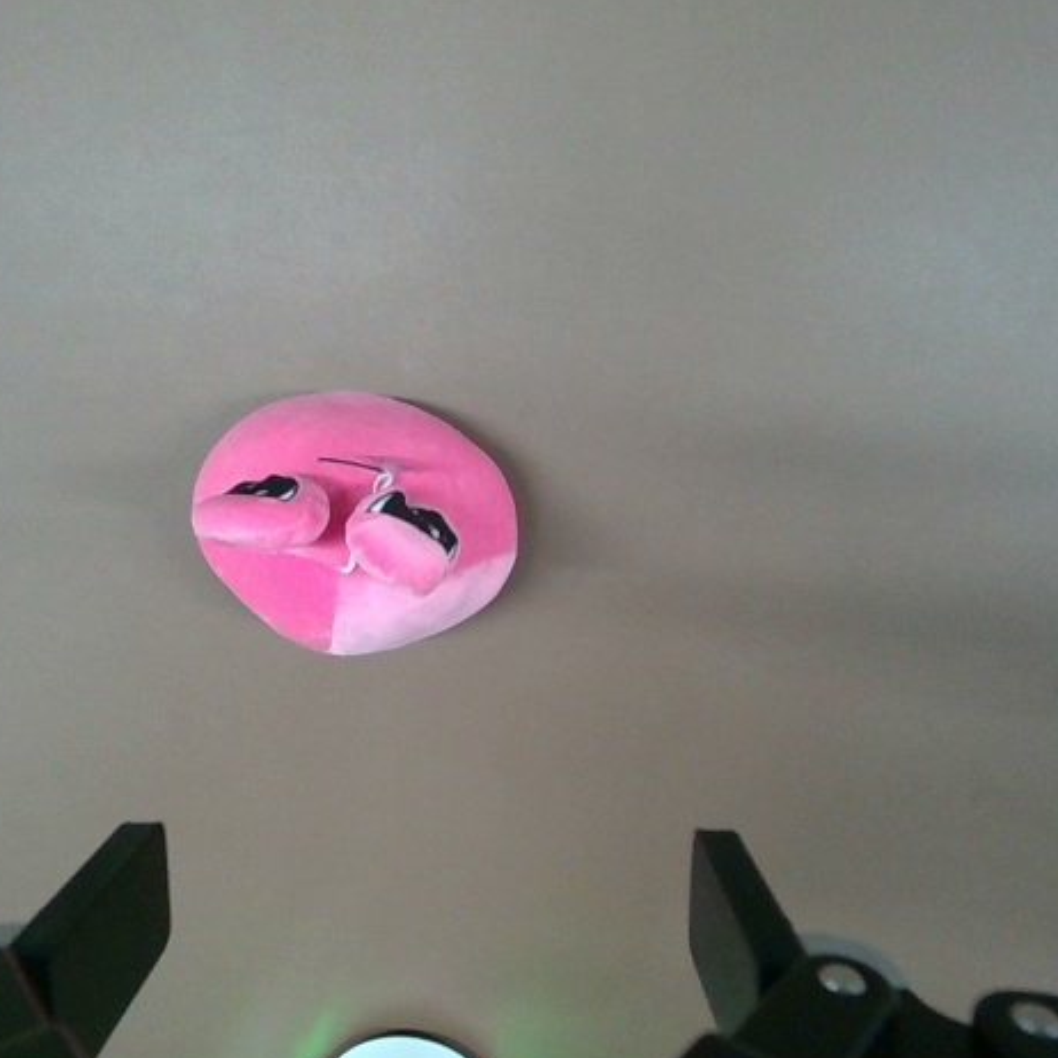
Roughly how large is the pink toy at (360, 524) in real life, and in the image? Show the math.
Actual size ~ 16.5 cm
Opposite edges: (239, 424), (468, 614)
Apparent size = sqrt((468 - 239)**2 + (614 - 424)**2) = 298 px
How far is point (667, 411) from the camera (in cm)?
54.6
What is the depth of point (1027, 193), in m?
0.498
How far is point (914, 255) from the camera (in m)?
0.512
